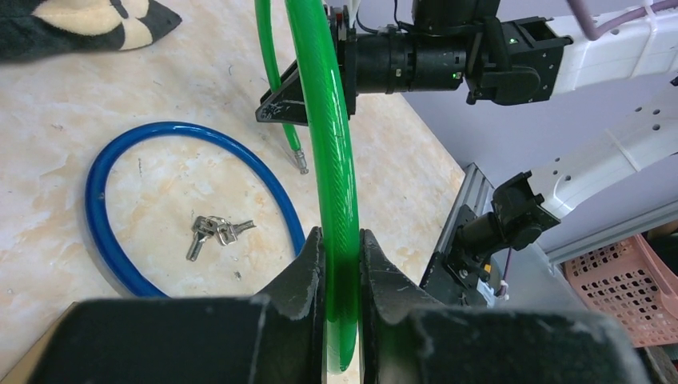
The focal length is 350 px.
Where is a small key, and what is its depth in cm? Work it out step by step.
Pixel: (205, 227)
Opposite edges: (188, 260), (209, 218)
Apparent size = sqrt((209 - 188)^2 + (260 - 218)^2) = 47 px
Actual size ≈ 4.0 cm
Depth = focal length * actual size / apparent size = 350 * 4.0 / 47 = 29.8 cm
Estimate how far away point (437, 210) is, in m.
0.593
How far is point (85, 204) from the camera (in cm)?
24.2
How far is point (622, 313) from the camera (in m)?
0.788
